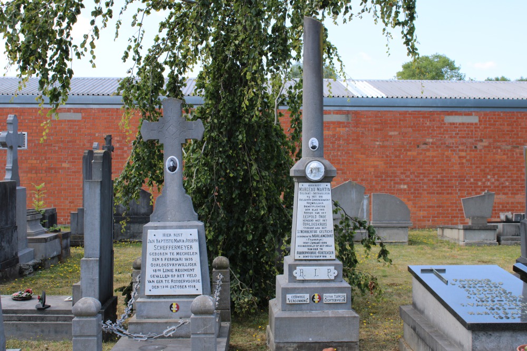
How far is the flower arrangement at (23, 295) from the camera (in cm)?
591.8
